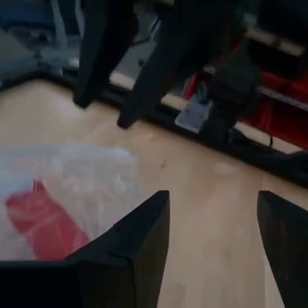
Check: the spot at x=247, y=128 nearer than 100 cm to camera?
Yes.

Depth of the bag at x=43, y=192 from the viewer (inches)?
Estimated at 11.3 in.

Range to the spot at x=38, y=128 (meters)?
I'd say 0.443 m.

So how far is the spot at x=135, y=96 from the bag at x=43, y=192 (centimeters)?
My estimate is 18.0 cm.

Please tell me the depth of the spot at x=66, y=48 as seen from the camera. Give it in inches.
Roughly 74.9 in from the viewpoint.

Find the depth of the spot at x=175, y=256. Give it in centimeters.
I'd estimate 31.1 cm.

